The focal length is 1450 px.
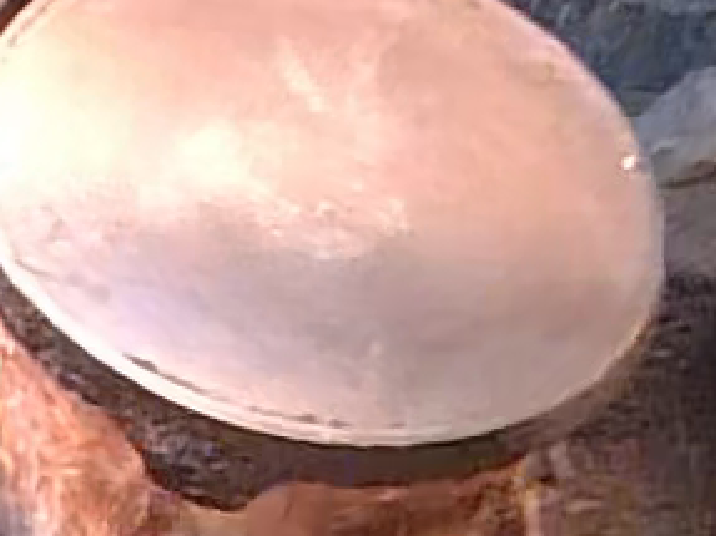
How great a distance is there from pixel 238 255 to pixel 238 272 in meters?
0.012

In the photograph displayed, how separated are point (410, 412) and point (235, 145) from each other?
0.608ft

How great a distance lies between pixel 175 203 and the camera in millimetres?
769

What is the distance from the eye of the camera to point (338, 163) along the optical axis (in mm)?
808

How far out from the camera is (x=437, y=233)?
31.02 inches

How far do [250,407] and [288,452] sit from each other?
28 millimetres

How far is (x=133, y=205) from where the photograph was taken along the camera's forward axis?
0.762 m

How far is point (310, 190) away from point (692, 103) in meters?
0.875

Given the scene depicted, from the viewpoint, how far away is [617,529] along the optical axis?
5.899 ft

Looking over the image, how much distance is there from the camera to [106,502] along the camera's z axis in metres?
0.817

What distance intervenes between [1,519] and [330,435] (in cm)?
33.2

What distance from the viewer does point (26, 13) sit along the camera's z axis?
82.6 cm

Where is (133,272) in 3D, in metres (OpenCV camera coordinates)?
(-0.115, 0.003, 0.730)

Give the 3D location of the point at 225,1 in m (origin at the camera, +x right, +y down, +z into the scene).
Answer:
(-0.080, -0.159, 0.867)

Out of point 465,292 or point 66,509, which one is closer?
point 465,292

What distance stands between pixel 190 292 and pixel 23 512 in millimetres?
256

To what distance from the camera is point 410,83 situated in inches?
33.75

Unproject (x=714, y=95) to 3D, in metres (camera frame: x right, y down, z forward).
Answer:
(0.356, -0.174, 1.553)

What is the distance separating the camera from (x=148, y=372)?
2.289 feet
